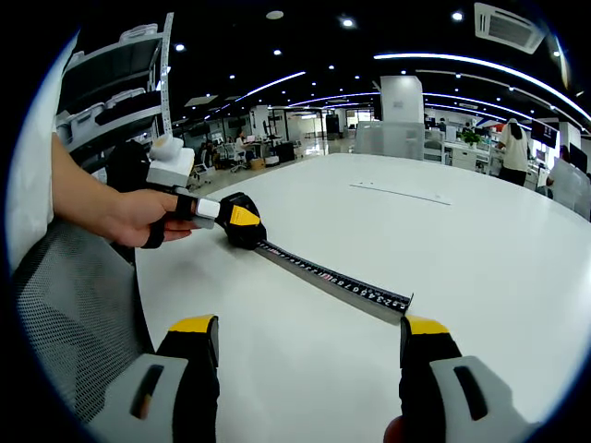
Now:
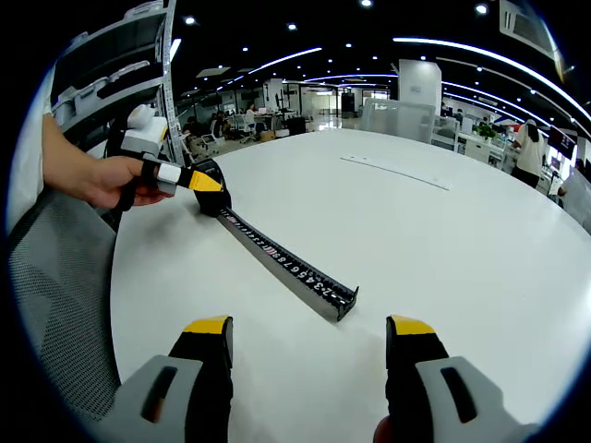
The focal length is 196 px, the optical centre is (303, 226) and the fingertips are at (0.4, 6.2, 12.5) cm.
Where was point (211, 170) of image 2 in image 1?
[248, 204]
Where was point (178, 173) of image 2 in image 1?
[217, 208]
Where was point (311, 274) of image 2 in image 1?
[371, 291]
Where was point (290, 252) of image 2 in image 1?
[345, 275]
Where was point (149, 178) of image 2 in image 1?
[182, 213]
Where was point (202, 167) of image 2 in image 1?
[237, 202]
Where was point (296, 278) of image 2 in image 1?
[361, 296]
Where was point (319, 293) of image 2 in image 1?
[383, 305]
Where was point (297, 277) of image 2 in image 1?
[361, 295]
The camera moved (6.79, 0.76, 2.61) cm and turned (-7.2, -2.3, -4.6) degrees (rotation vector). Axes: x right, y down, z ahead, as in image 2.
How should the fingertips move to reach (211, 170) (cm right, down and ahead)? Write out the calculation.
Match in image 1: (248, 204)
Lens distortion: too large to triangulate
Depth by eye ≈ 27.2 cm
Right of the camera ≈ -14.4 cm
Down from the camera ≈ -8.7 cm
From the fingertips = (right, down, depth) − fingertips = (-14.4, -8.7, 27.2) − (0.4, 6.2, 12.5) = (-14.8, -14.9, 14.7) cm
Between the fingers? no
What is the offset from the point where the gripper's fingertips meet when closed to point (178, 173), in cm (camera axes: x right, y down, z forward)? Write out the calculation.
Match in image 1: (217, 208)
Lens distortion: too large to triangulate
Depth by eye ≈ 22.4 cm
Right of the camera ≈ -17.3 cm
Down from the camera ≈ -7.4 cm
From the fingertips = (right, down, depth) − fingertips = (-17.3, -7.4, 22.4) − (0.4, 6.2, 12.5) = (-17.7, -13.6, 9.9) cm
Between the fingers? no
